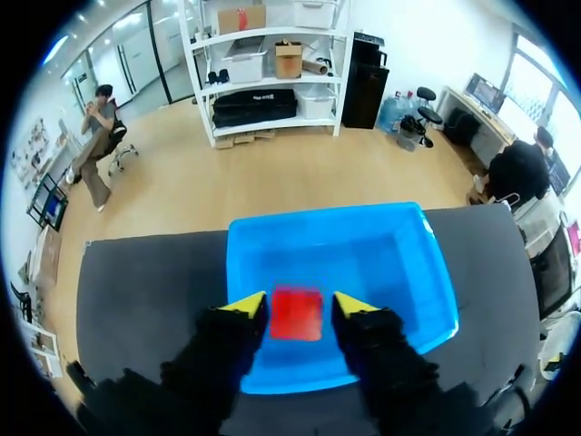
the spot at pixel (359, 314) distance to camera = 0.08 metres.
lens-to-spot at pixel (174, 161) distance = 1.39 metres.
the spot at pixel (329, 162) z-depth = 1.37 metres.
